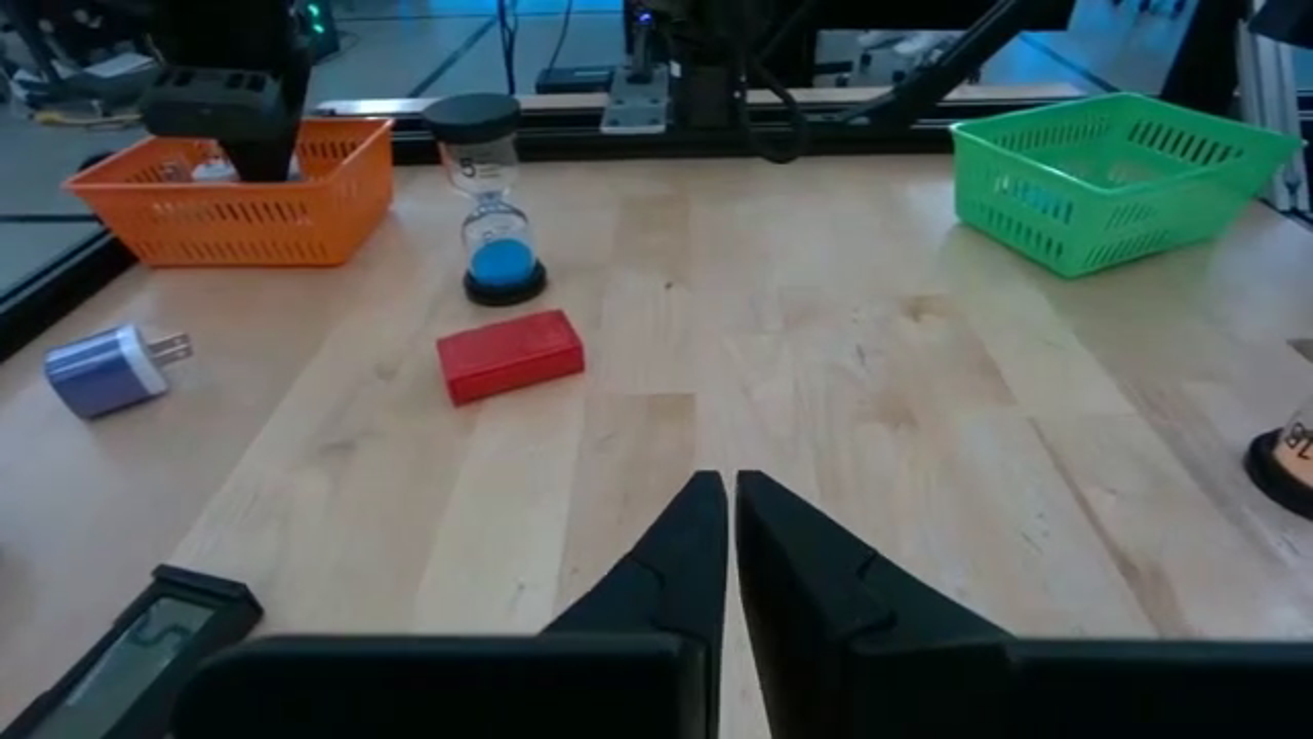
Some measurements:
> Width of the purple adapter please.
3 centimeters.
> From where this photo was taken, how far away is the red block?
30 centimeters.
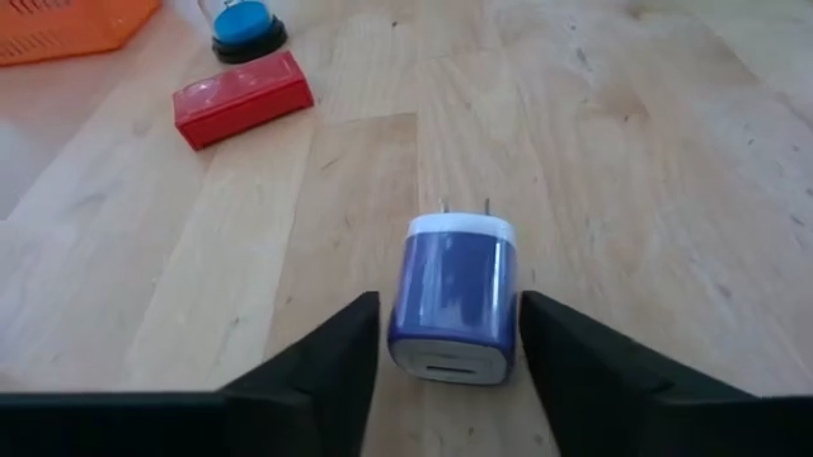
> Width of the blue-purple charger plug please.
3 centimeters.
> From where this photo was taken, how far away is the blue-purple charger plug?
9 centimeters.
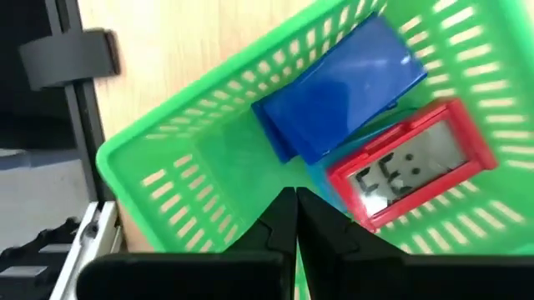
> Width of the blue flat block please.
3 centimeters.
> From where this photo was taken, how far away is the red-framed little clock?
11 centimeters.
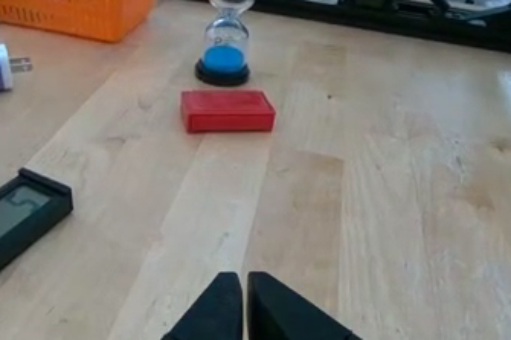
> From where this photo was taken, how far away is the red block?
34 centimeters.
